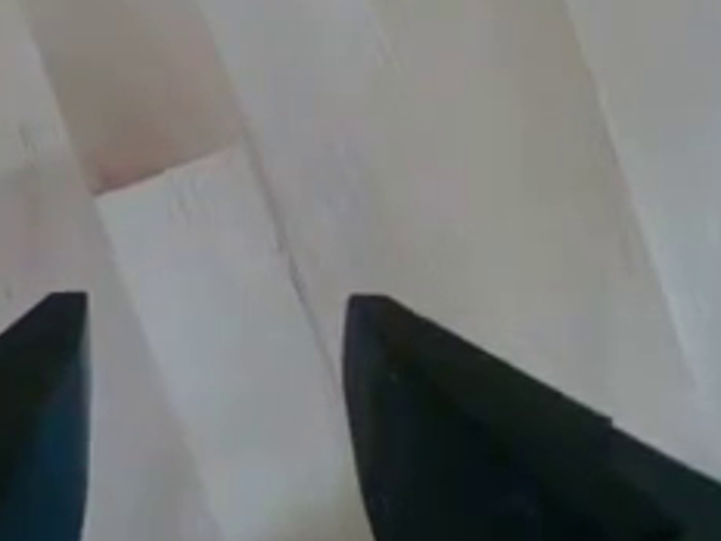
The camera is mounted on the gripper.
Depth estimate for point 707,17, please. Around 0.303 m.
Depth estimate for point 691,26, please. Around 0.302 m.
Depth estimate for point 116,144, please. Around 0.277 m.
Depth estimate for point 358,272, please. Around 0.297 m.
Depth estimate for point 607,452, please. Around 0.077 m.
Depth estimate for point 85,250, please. Around 0.281 m.
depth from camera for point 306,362 Roughly 0.299 m from the viewpoint.
